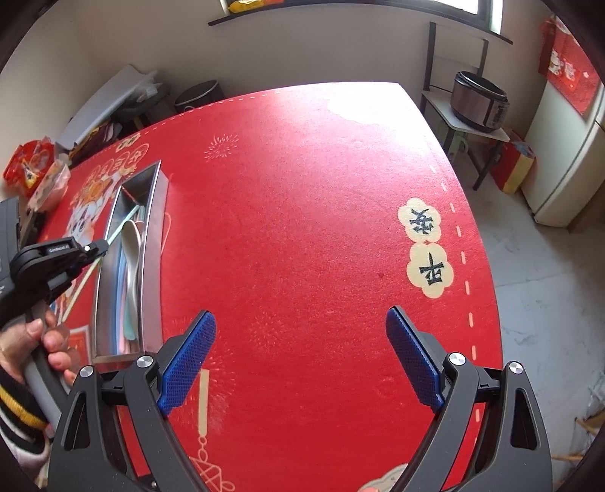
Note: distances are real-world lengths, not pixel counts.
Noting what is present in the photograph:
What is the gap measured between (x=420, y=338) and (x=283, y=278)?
153 mm

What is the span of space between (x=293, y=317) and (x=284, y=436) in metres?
0.110

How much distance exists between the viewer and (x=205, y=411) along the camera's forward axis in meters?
0.169

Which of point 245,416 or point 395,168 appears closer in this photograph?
point 245,416

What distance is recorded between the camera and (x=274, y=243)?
239 mm

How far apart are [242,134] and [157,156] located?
19.2 cm

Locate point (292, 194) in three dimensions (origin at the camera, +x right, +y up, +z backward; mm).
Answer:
(-6, 66, -266)

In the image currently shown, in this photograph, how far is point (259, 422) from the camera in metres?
0.160

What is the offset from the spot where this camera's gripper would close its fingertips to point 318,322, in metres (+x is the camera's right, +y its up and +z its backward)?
(0.017, -0.025, -0.067)

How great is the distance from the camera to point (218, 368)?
18.8 centimetres

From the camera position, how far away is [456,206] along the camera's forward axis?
22.4 cm

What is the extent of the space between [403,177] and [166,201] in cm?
32.8

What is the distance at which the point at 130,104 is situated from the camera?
0.739 meters

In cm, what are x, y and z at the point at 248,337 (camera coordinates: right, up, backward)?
(-4.5, -7.8, -19.9)

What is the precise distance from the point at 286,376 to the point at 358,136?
313 mm

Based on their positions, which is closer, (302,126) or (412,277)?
(412,277)

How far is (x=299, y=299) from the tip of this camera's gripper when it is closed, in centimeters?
7.9

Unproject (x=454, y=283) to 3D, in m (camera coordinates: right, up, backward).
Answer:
(0.150, -0.031, -0.187)

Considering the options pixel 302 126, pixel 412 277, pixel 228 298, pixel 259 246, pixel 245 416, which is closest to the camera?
pixel 245 416

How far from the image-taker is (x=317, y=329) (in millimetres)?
193

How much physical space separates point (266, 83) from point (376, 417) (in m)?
1.309

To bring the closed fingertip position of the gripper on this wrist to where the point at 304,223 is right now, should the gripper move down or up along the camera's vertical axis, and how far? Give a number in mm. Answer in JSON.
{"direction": "up", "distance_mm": 66}

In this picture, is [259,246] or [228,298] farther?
[259,246]

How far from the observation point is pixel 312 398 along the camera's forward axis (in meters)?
0.166

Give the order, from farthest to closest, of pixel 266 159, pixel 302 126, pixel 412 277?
pixel 302 126
pixel 266 159
pixel 412 277

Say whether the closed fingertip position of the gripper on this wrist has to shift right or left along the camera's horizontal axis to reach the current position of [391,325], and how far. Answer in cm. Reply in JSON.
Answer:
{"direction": "right", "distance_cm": 4.5}

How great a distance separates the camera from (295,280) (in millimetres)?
217
